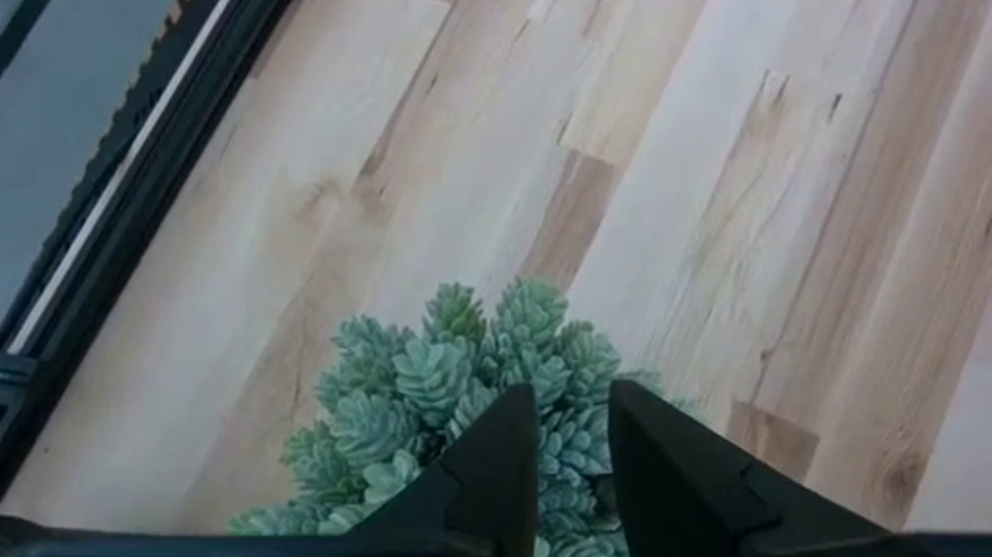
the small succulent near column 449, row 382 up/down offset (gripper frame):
Down by 27mm.
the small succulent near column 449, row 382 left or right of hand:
Left.
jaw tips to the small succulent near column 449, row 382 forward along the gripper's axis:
62mm.
